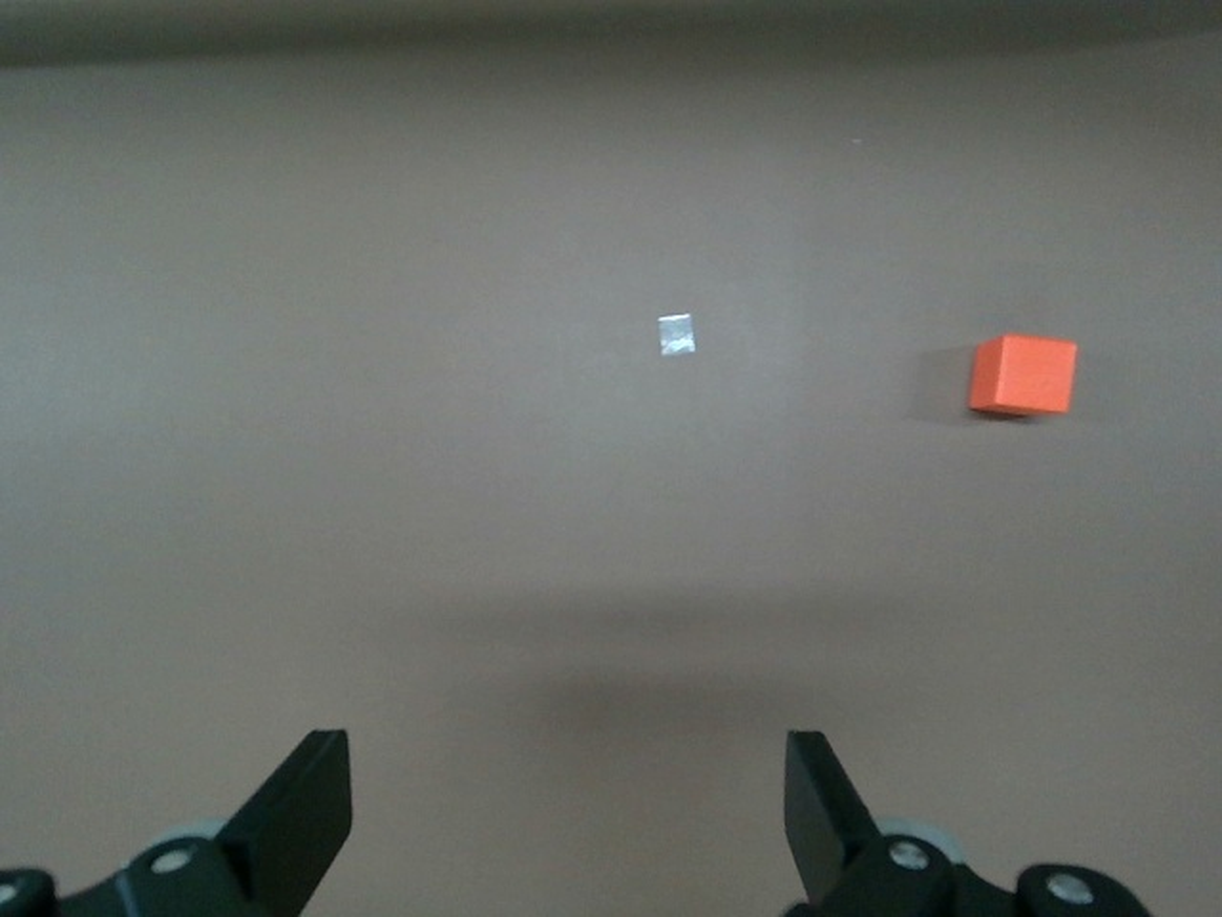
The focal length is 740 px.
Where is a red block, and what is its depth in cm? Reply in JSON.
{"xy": [1024, 373], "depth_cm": 49.7}
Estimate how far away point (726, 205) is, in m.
0.552
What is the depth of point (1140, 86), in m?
0.526
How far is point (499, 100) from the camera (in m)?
0.558
